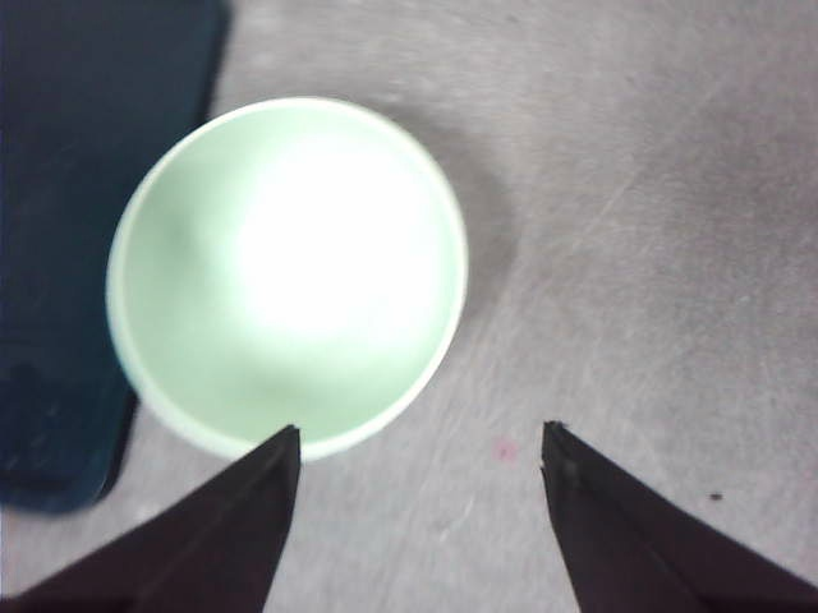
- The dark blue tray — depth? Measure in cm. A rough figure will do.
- About 29 centimeters
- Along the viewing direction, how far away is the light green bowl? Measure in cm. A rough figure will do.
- About 28 centimeters
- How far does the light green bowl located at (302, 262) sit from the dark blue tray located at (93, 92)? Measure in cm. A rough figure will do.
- About 14 centimeters
